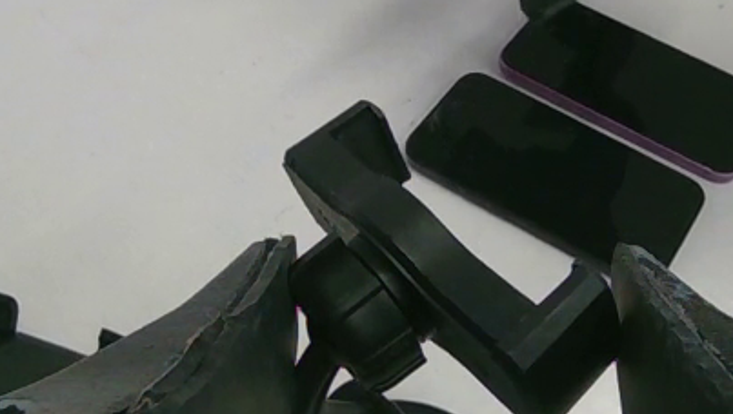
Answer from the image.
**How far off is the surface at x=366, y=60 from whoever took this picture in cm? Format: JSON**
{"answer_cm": 46.2}

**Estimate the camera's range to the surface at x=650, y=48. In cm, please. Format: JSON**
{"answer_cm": 44.0}

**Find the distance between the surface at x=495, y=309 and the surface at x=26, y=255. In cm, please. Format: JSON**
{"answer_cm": 33.4}

